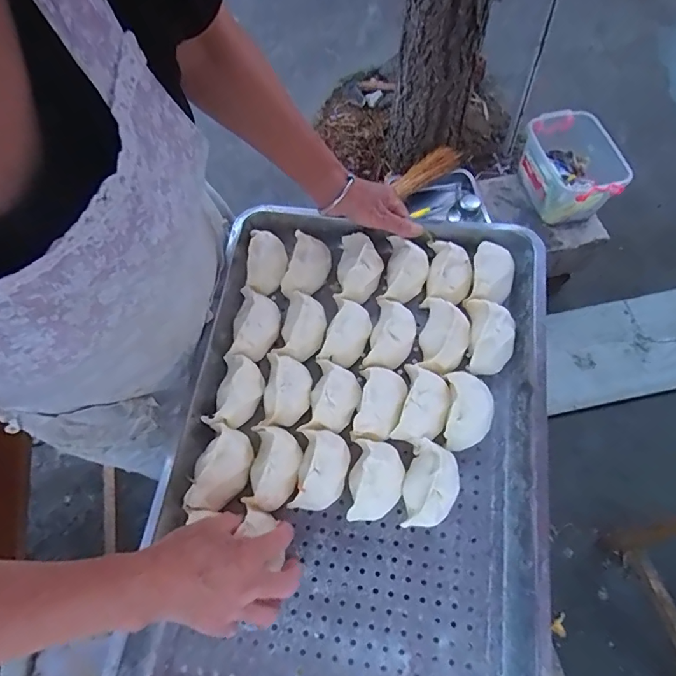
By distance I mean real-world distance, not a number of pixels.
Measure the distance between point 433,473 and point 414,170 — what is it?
3.404 feet

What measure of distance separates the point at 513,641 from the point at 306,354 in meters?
0.36

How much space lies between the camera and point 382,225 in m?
0.56

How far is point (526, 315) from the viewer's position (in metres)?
0.54

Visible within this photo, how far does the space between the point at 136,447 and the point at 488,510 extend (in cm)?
46.4

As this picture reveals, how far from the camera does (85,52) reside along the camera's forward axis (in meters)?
0.20

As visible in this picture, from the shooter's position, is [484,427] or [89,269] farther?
[484,427]

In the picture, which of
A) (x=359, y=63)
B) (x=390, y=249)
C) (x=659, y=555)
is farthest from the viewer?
(x=359, y=63)

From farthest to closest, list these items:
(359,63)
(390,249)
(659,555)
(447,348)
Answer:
(359,63) → (659,555) → (390,249) → (447,348)

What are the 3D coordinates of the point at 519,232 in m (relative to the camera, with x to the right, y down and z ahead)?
(0.223, -0.130, 0.562)

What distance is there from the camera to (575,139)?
4.281 feet

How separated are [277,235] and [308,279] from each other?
0.09m

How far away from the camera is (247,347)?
55.0 cm

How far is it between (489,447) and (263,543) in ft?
0.87

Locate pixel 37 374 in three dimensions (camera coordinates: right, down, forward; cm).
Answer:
(-19.0, 2.3, 29.0)

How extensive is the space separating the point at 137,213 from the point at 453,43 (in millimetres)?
1136

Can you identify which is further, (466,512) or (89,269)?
(466,512)

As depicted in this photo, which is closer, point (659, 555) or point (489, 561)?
point (489, 561)

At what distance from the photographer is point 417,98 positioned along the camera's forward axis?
127.0 centimetres

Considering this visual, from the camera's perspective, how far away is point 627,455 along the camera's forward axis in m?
1.27

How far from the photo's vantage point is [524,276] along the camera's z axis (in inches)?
22.00

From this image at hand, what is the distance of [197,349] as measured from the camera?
54.0 cm

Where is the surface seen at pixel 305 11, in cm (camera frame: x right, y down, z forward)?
(-12.5, -126.9, 178.4)
